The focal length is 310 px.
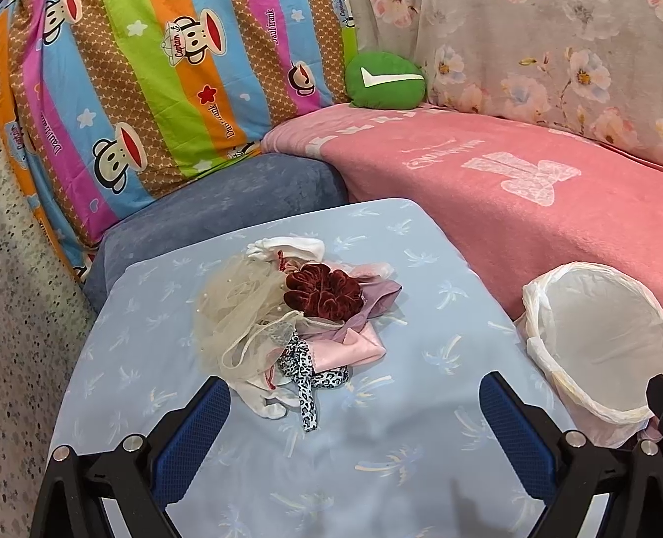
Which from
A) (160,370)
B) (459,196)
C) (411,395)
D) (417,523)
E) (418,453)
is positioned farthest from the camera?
(459,196)

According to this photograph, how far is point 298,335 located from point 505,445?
0.794ft

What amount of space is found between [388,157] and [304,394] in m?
0.572

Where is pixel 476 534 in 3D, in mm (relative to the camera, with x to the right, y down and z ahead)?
(108, 205, 147)

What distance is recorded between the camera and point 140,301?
48.0 cm

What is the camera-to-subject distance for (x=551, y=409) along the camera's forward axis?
20.9 centimetres

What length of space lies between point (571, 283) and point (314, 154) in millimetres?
762

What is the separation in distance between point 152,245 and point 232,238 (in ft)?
0.852

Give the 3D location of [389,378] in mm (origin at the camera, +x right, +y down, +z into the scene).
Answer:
(57, 109, 286)

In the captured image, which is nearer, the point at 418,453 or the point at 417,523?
the point at 417,523

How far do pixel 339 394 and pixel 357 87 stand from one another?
127.4 centimetres

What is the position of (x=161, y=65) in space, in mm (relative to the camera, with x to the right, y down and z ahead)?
(-541, -638, 684)

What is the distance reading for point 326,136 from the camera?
2.917ft

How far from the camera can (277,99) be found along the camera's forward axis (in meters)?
1.025

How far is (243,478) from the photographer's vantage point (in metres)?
0.221

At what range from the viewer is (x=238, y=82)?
2.919 ft

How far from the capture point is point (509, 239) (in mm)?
460

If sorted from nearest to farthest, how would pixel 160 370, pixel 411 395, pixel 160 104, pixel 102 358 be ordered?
pixel 411 395, pixel 160 370, pixel 102 358, pixel 160 104

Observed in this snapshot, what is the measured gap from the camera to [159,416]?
28.7 cm

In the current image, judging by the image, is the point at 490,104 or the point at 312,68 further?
the point at 312,68

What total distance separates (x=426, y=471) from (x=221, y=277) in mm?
304

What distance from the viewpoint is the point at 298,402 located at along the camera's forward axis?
0.271 m

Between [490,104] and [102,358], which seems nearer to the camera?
[102,358]
